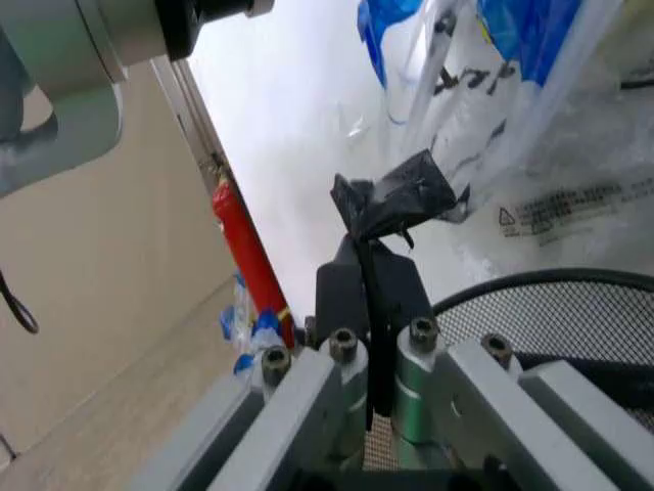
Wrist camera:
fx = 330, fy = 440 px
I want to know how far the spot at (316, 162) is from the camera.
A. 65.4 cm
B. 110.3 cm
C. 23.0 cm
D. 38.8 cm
A.
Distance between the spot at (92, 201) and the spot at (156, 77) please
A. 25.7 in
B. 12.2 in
A.
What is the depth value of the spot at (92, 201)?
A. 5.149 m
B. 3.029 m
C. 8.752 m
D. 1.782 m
D.
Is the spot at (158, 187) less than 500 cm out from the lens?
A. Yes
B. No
A.
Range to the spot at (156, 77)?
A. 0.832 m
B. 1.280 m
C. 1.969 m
C.
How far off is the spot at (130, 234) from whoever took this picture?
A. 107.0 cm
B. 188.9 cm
B.
